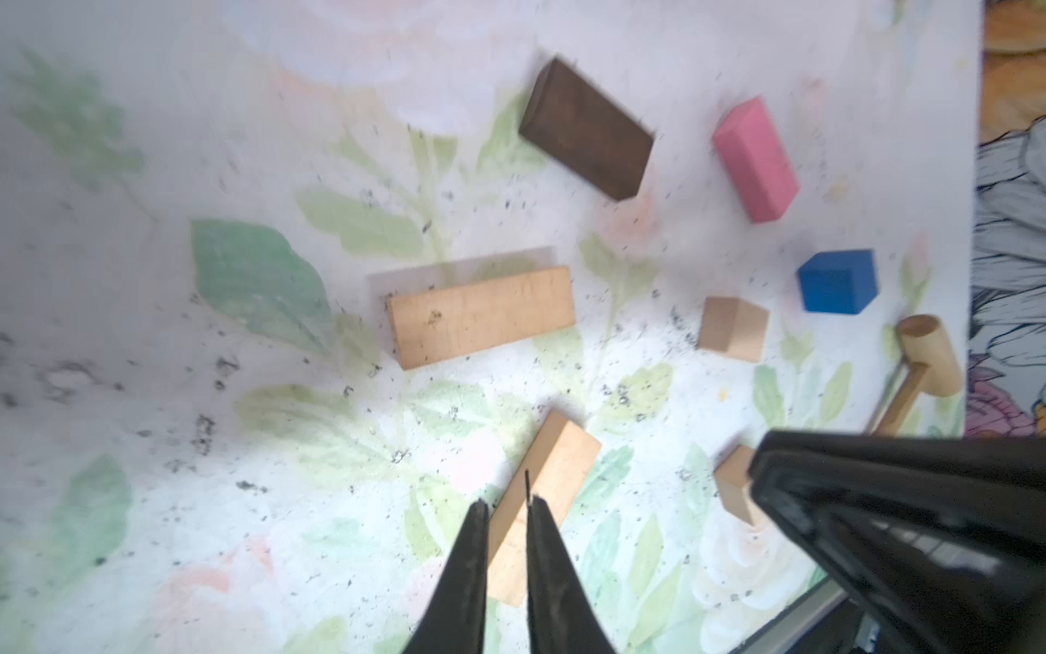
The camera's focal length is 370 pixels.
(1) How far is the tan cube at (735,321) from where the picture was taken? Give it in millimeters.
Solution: 196
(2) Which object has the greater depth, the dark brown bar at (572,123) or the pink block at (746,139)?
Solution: pink block
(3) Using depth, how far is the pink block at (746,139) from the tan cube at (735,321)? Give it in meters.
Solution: 0.092
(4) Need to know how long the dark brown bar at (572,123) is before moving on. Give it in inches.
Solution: 2.4
